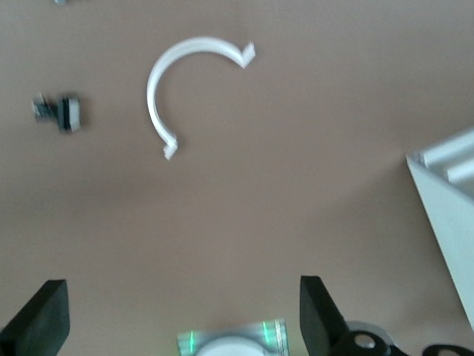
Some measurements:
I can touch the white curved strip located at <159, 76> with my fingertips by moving 2.5 inches left, 4.5 inches up and 15.9 inches forward.
